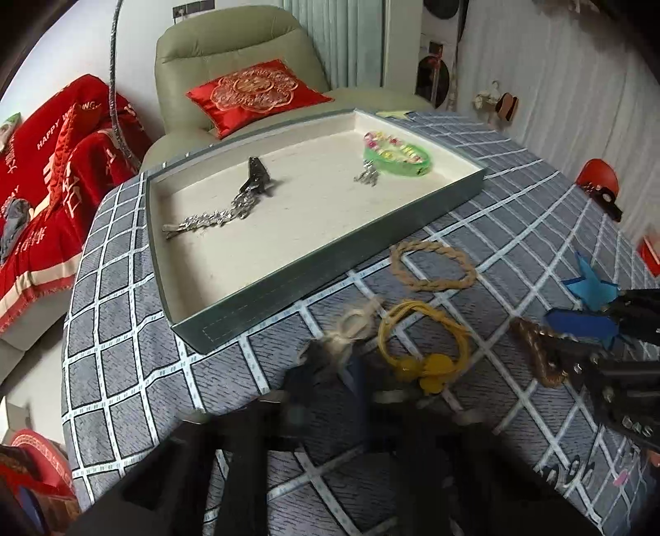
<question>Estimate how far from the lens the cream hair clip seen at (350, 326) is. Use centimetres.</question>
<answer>14.1</answer>
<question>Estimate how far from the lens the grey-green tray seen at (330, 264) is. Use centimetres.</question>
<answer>14.5</answer>
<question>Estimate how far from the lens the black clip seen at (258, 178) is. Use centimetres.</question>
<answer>20.2</answer>
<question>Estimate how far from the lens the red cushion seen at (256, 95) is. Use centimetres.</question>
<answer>64.3</answer>
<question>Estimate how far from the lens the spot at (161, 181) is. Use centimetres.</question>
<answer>21.3</answer>
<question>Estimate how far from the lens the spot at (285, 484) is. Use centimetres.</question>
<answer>8.9</answer>
